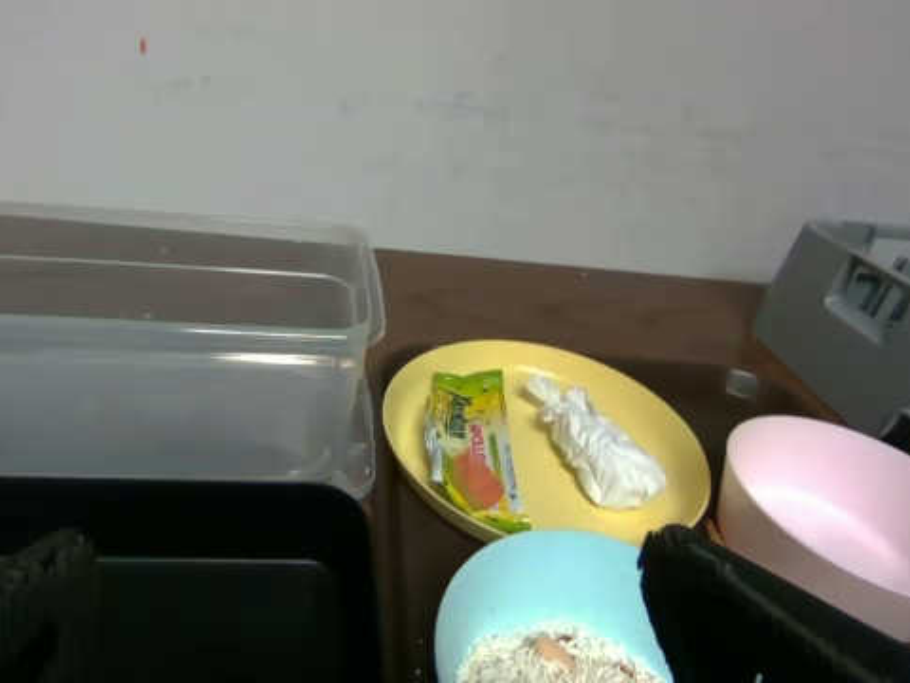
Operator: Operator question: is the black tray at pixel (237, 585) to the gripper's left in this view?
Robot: yes
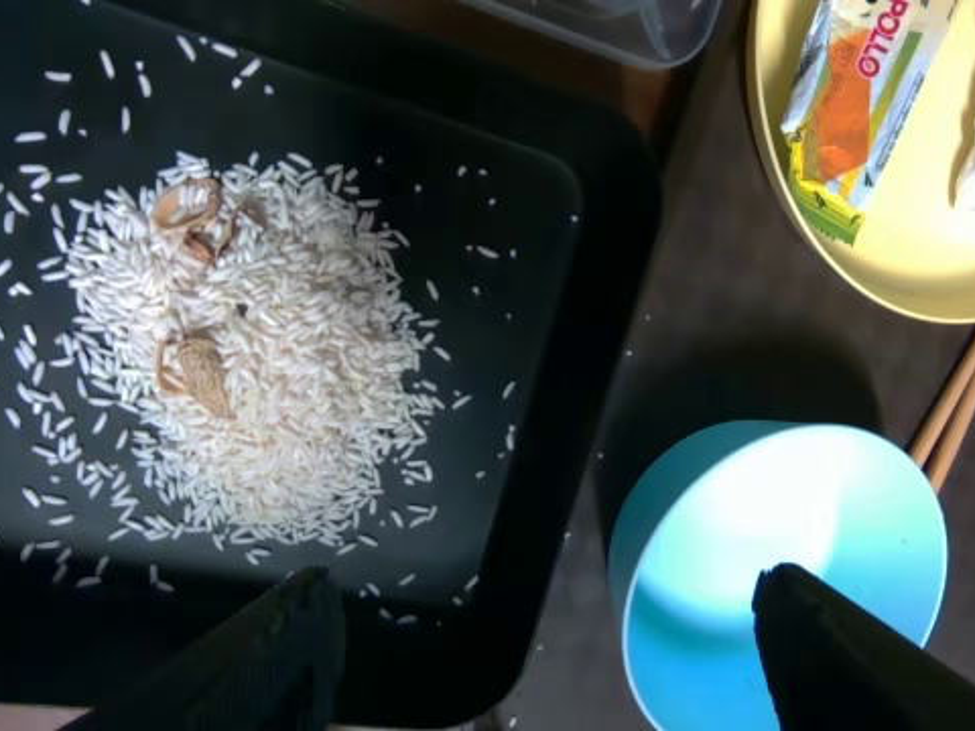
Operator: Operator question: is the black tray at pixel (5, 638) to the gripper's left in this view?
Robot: yes
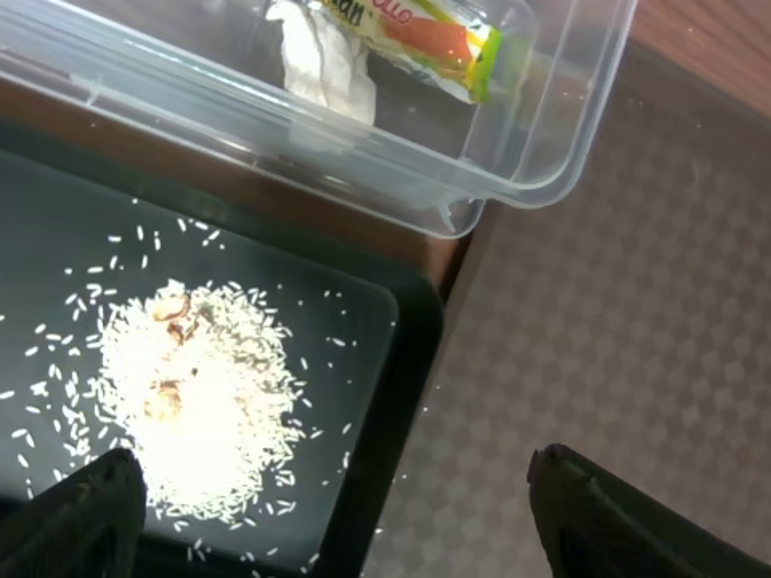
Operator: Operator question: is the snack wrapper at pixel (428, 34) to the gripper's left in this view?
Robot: no
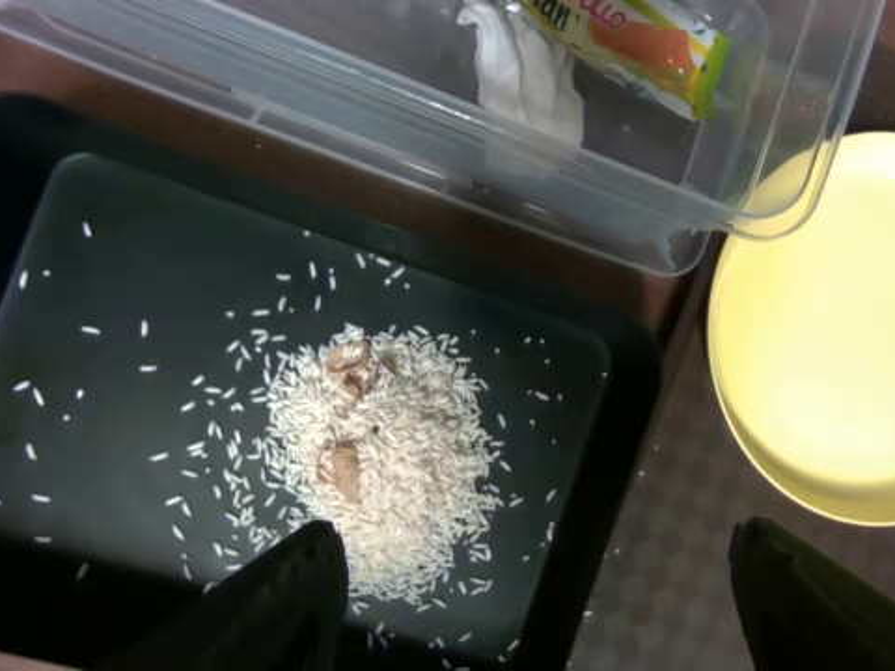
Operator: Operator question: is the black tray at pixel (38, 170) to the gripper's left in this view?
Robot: yes
